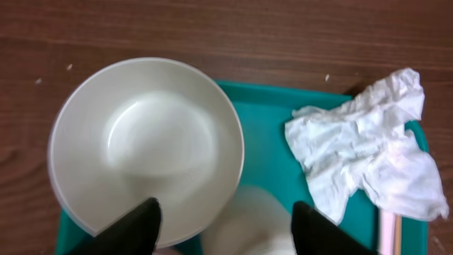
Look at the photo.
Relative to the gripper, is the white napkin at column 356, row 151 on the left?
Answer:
no
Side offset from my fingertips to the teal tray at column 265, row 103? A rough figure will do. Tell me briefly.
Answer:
Best guess: 0.03m to the right.
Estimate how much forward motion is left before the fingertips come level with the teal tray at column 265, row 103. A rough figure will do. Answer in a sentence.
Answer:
The teal tray at column 265, row 103 is 0.12m ahead.
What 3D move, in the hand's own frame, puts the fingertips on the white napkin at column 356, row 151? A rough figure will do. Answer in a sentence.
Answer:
Shift 0.11m to the right, 0.03m down and 0.09m forward.
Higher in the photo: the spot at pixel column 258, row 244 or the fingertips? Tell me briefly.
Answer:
In the photo, the fingertips appear higher than the spot at pixel column 258, row 244.
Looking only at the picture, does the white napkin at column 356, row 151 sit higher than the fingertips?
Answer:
Yes.
